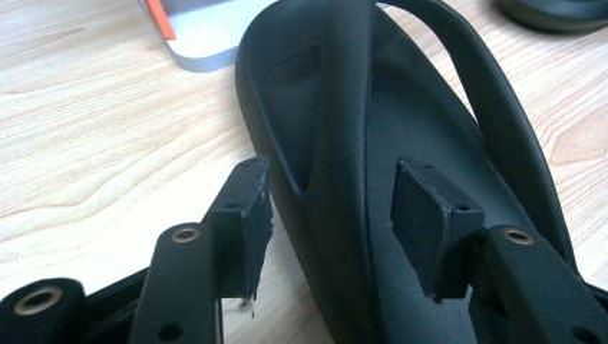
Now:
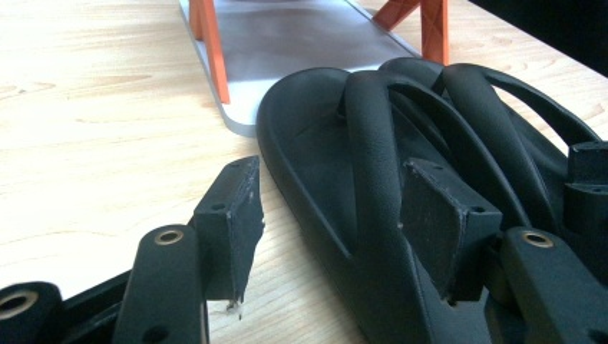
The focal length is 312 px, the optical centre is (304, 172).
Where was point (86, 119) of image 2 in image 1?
[20, 89]
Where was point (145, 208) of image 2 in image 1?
[104, 169]
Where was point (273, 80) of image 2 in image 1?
[221, 4]
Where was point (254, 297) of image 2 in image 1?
hidden
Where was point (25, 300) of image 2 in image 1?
on the gripper
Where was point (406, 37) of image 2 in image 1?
out of view
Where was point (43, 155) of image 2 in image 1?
out of view
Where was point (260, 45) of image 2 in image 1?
out of view
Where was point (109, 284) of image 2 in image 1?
on the gripper
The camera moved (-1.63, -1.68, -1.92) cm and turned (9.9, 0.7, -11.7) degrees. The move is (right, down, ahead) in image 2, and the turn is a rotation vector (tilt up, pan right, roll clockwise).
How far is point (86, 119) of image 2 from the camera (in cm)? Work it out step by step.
Match in image 1: (20, 89)
Lens distortion: small
Corrected for the turn = (20, 89) rotated by (-9.9, -0.7, 11.7) degrees = (43, 90)
Shift in x = 43 - 86 = -43 px
Pixels from centre = 43 - 304 = -261 px
Depth = (focal length × move right - pixels from centre × move ahead) / shift = (312 × (-1.63) - (-261) × (-1.92)) / (-43) = (-508.56 - 501.12) / (-43) = -1009.68 / (-43) = 23.5 cm
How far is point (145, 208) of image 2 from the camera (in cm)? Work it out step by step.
Match in image 1: (104, 169)
Lens distortion: small
Corrected for the turn = (104, 169) rotated by (-9.9, -0.7, 11.7) degrees = (98, 182)
Shift in x = 98 - 145 = -47 px
Pixels from centre = 98 - 304 = -206 px
Depth = (focal length × move right - pixels from centre × move ahead) / shift = (312 × (-1.63) - (-206) × (-1.92)) / (-47) = (-508.56 - 395.52) / (-47) = -904.08 / (-47) = 19.2 cm
